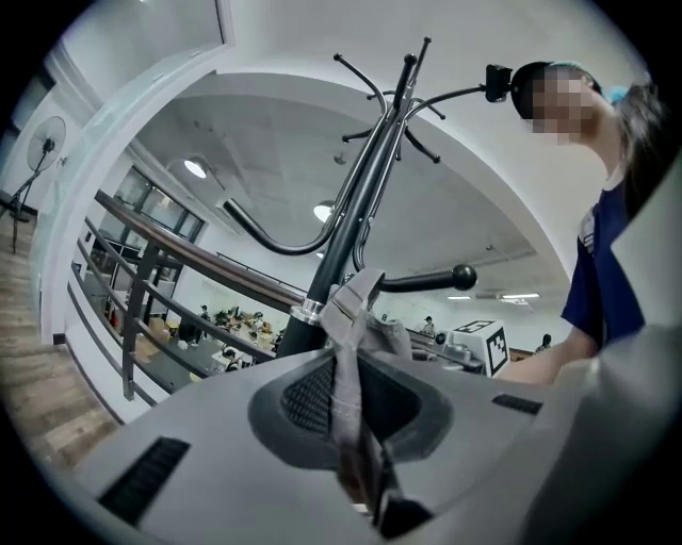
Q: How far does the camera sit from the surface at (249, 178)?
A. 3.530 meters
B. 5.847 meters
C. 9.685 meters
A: A
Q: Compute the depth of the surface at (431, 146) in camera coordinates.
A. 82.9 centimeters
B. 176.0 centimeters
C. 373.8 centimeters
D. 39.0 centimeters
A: A
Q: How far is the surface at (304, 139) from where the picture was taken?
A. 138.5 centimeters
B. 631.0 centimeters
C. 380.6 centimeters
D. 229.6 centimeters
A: D
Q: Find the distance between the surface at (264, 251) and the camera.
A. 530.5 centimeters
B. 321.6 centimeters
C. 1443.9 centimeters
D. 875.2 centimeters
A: A
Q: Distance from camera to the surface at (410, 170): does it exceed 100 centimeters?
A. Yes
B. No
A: A
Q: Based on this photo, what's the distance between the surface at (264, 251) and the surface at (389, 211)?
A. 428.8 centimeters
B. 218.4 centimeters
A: A
